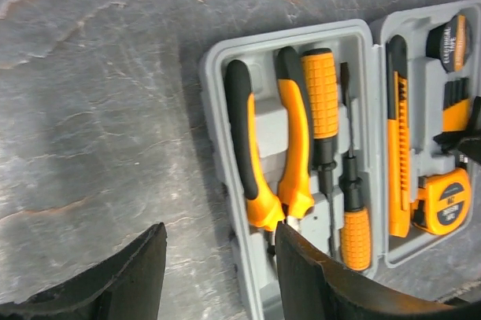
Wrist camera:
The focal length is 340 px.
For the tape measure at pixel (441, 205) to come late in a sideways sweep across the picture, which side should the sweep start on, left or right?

left

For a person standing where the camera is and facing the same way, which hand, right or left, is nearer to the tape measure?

right

